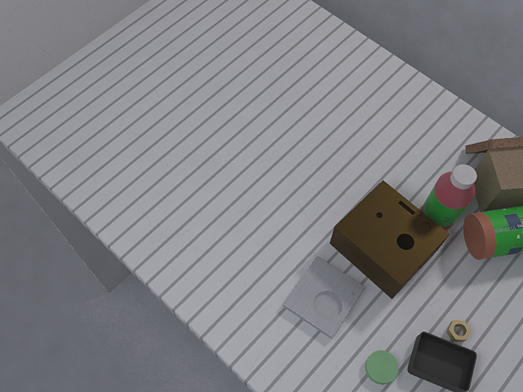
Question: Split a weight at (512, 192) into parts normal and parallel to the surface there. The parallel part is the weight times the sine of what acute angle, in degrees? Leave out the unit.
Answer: 88

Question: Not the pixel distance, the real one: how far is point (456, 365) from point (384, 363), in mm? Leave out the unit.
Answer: 96

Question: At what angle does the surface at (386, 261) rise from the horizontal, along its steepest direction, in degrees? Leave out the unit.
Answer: 0

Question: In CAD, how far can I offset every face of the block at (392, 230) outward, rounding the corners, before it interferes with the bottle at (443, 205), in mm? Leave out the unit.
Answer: 21

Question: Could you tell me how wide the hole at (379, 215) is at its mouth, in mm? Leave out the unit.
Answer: 9

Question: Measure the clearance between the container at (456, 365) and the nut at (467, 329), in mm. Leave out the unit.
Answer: 8

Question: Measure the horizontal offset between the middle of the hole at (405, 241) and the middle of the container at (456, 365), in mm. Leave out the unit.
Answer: 153

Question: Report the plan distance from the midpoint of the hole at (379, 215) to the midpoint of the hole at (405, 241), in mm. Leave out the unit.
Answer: 50

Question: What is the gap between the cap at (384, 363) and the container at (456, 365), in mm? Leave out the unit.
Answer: 14

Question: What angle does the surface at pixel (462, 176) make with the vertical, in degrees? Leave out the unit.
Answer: 90

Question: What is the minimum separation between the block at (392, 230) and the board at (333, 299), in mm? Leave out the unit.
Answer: 16

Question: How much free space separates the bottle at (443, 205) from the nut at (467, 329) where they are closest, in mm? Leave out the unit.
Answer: 136

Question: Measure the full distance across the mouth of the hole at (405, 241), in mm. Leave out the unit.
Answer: 23

